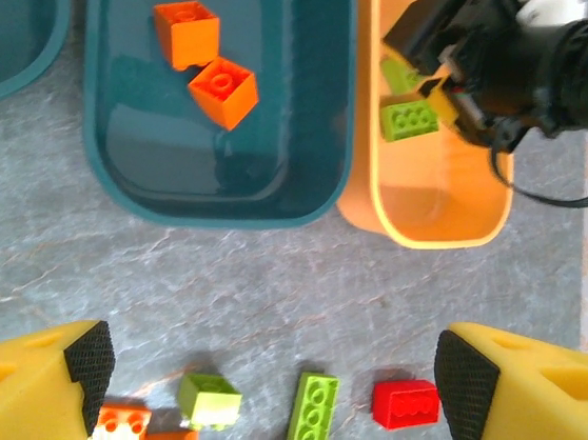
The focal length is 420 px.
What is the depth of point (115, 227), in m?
0.264
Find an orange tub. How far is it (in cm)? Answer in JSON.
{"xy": [427, 192], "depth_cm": 39.5}
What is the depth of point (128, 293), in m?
0.266
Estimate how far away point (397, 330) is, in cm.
38.1
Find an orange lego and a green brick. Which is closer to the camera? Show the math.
Orange lego: pixel (188, 28), depth ≈ 25.6 cm
Green brick: pixel (317, 390), depth ≈ 32.0 cm
Compare the depths: 25.6 < 32.0
Closer: orange lego
